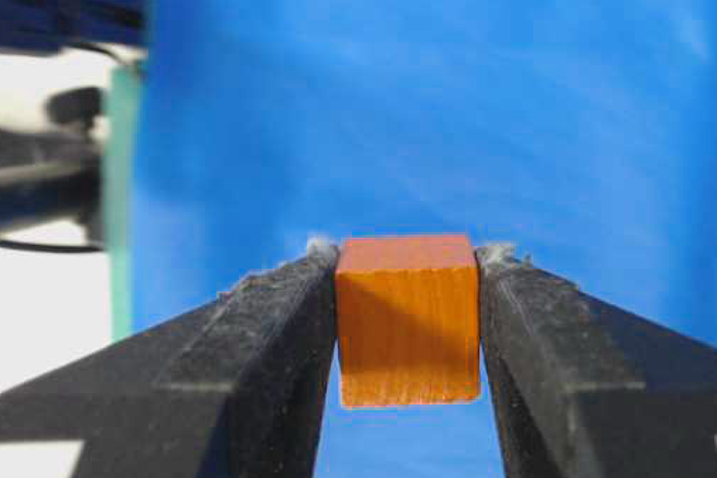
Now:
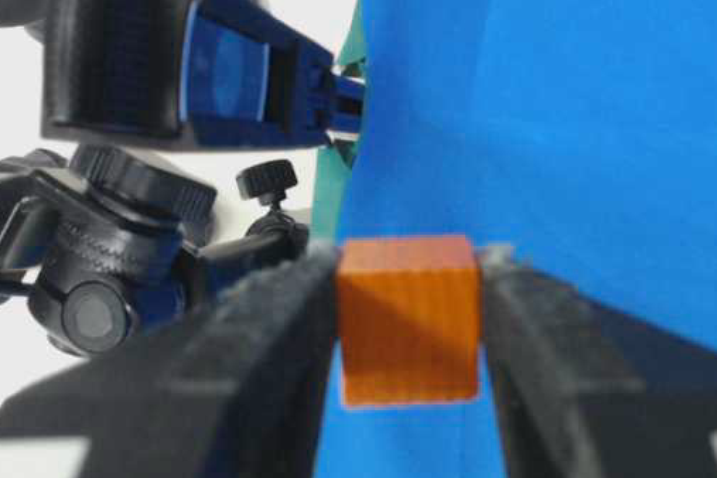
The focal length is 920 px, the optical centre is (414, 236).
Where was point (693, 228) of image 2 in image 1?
[513, 149]
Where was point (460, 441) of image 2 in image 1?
hidden
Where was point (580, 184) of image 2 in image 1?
[396, 105]
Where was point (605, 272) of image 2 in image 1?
[425, 197]
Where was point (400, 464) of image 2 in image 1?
hidden
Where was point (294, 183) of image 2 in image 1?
[99, 109]
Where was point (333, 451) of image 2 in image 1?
hidden
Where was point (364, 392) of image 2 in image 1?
moved
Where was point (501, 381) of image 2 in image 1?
on the gripper
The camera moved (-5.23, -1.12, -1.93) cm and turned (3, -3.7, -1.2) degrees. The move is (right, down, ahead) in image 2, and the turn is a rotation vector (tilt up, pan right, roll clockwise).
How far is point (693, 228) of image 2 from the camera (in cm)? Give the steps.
Same point in image 1: (513, 149)
Lens distortion: small
With the camera's turn undone = (513, 149) rotated by (-3, 3.7, 1.2) degrees = (574, 200)
Disparity in x = 574 - 693 = -119 px
Pixels from centre = 574 - 414 = 160 px
Depth = (focal length · move right - pixels from centre · move ahead) / disparity = (920 · (-5.23) - 160 · (-1.93)) / (-119) = (-4811.6 - (-308.8)) / (-119) = -4502.8 / (-119) = 37.8 cm
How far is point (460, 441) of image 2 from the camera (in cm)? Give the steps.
Same point in image 1: hidden, so can't triangulate
Depth ≈ 39.8 cm
